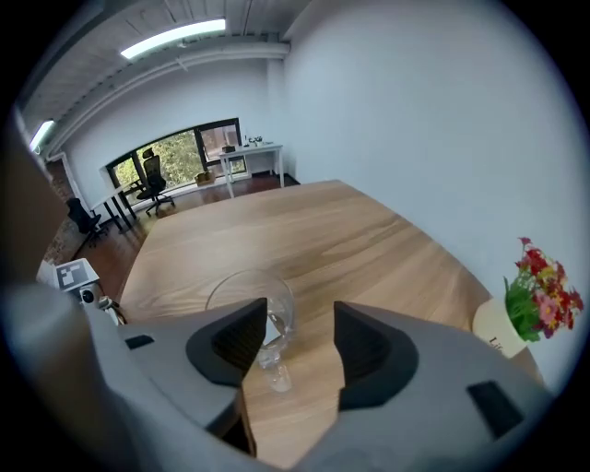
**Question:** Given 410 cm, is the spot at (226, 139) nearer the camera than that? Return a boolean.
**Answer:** true

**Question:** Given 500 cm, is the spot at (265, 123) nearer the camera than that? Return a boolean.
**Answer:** true

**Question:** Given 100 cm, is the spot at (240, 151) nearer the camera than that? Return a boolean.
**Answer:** false

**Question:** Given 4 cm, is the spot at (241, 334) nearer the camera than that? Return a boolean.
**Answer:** false

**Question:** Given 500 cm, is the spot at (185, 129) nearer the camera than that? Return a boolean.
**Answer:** true

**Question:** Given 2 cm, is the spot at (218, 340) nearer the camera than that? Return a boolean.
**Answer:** false

